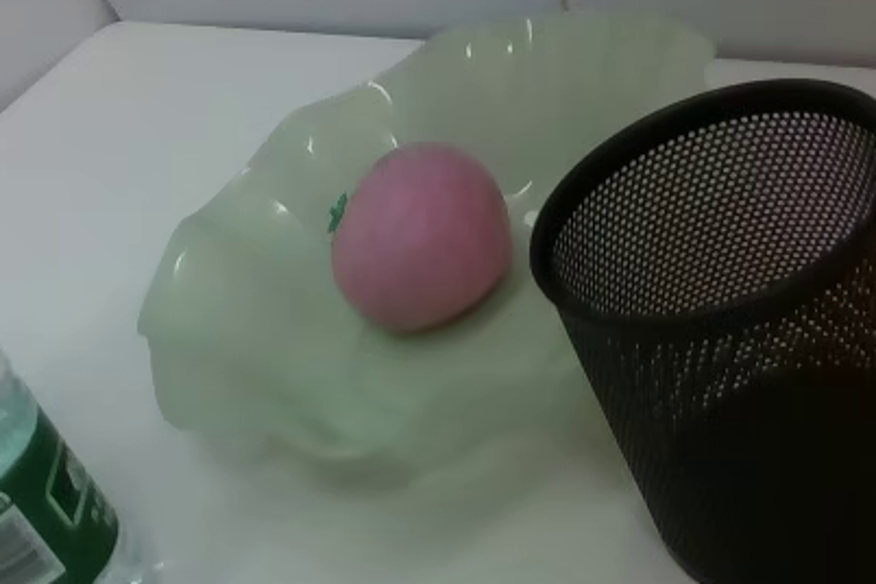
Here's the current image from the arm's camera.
How much distance separates the camera from the pink peach? A rough figure will do. 18 in
Is the pink peach more than 6 in in width? True or false? false
Distance from the pale green fruit plate @ (269, 378) to the pink peach @ (423, 238)? A rough figure will do. 3 in
